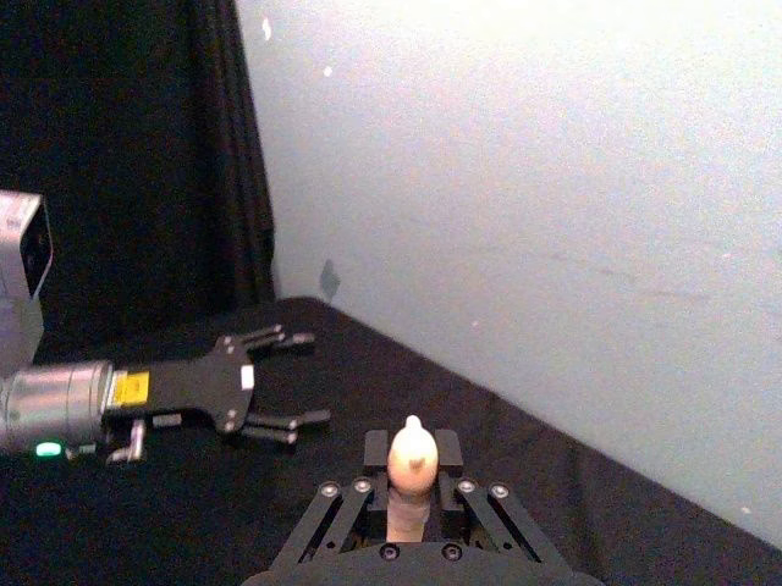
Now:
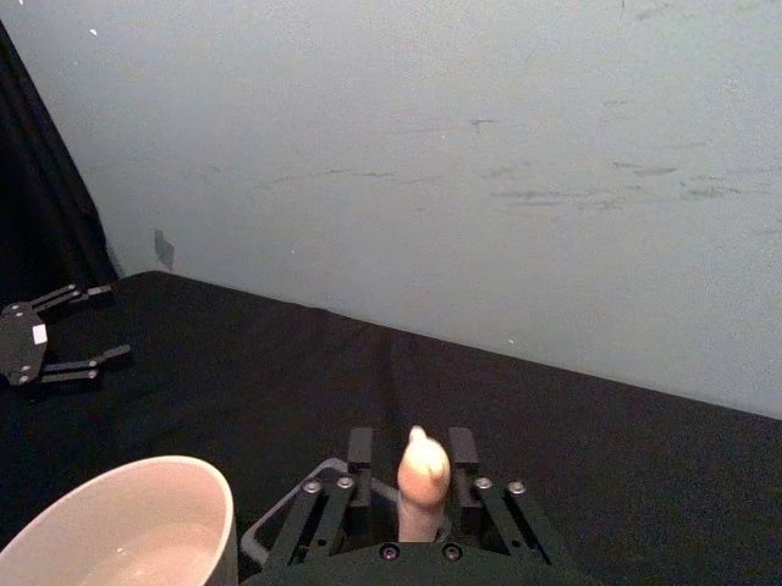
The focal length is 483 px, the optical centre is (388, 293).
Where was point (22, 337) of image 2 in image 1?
[232, 377]
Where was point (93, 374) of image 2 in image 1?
[292, 438]
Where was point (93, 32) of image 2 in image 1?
[325, 73]
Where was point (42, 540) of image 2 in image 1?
out of view
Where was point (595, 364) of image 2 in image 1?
out of view
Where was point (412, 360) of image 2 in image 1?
[610, 494]
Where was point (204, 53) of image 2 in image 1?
[437, 108]
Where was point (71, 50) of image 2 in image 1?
[297, 84]
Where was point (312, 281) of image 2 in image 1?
[489, 359]
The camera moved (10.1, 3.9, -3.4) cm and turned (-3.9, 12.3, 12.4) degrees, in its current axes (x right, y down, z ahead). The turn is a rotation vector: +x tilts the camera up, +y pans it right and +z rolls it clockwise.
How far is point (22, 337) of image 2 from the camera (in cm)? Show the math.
Same point in image 1: (232, 377)
Lens distortion: small
Corrected for the turn = (232, 377) rotated by (3.9, -12.3, -12.4) degrees = (132, 396)
Parallax in x = 132 - 22 = 110 px
Pixels from centre = 132 - 388 = -256 px
Depth = (focal length * move right - pixels from centre * move ahead) / parallax = (483 * 10.1 - (-256) * (-3.4)) / 110 = (4878.3 - 870.4) / 110 = 4007.9 / 110 = 36.4 cm
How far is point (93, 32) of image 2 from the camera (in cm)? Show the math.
Same point in image 1: (325, 73)
Lens distortion: small
Corrected for the turn = (325, 73) rotated by (3.9, -12.3, -12.4) degrees = (156, 49)
Parallax in x = 156 - 93 = 63 px
Pixels from centre = 156 - 388 = -232 px
Depth = (focal length * move right - pixels from centre * move ahead) / parallax = (483 * 10.1 - (-232) * (-3.4)) / 63 = (4878.3 - 788.8) / 63 = 4089.5 / 63 = 64.9 cm
